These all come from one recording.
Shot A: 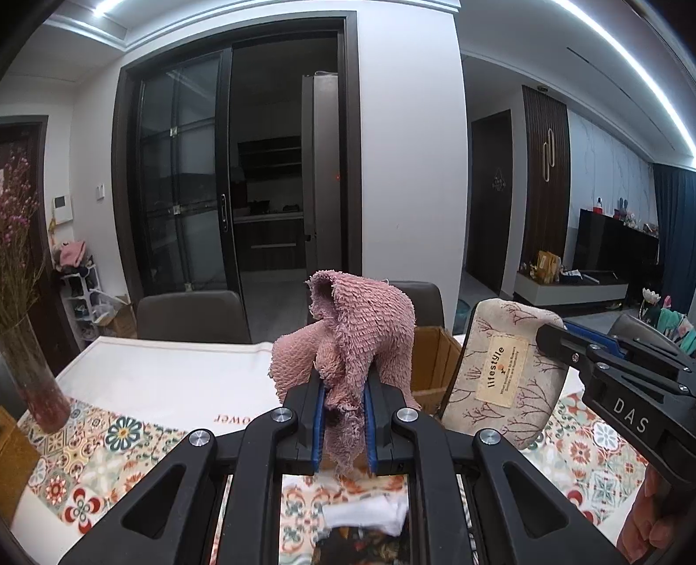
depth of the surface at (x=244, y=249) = 3.26 metres
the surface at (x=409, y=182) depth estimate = 1.30 metres
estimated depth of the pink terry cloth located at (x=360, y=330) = 0.10 metres
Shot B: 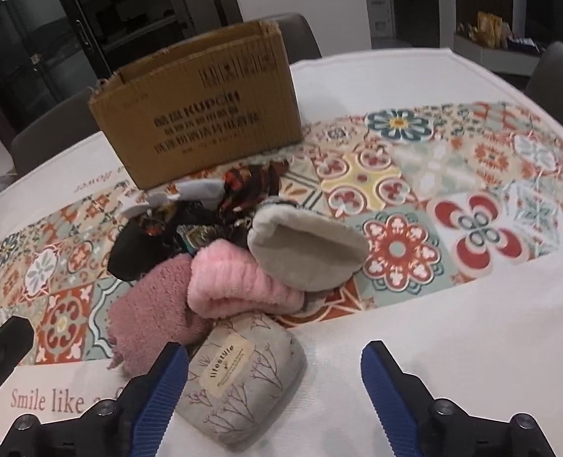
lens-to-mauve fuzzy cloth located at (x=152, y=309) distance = 0.21 metres
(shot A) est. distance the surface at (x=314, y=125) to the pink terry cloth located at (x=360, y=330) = 1.58 metres
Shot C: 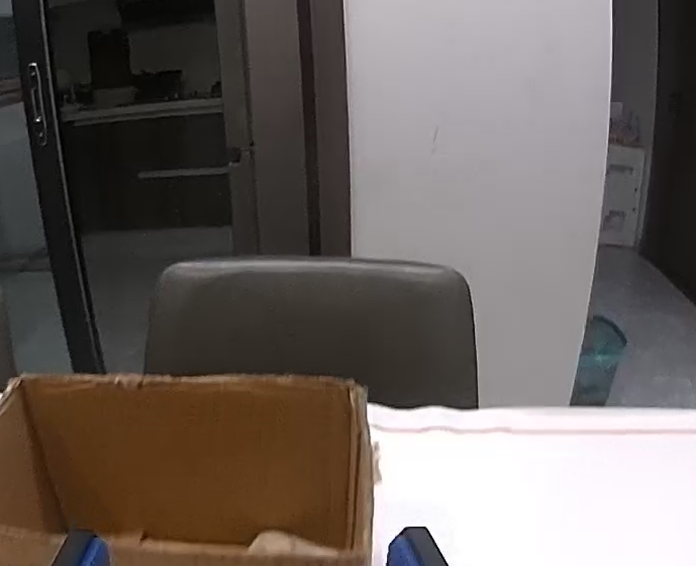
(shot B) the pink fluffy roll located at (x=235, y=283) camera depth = 0.21 metres
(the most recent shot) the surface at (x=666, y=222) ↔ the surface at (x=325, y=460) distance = 3.23 metres
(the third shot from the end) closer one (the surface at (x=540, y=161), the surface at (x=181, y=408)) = The surface at (x=181, y=408)
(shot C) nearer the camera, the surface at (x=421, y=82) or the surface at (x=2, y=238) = The surface at (x=421, y=82)
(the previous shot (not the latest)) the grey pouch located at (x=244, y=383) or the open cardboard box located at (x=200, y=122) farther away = The open cardboard box
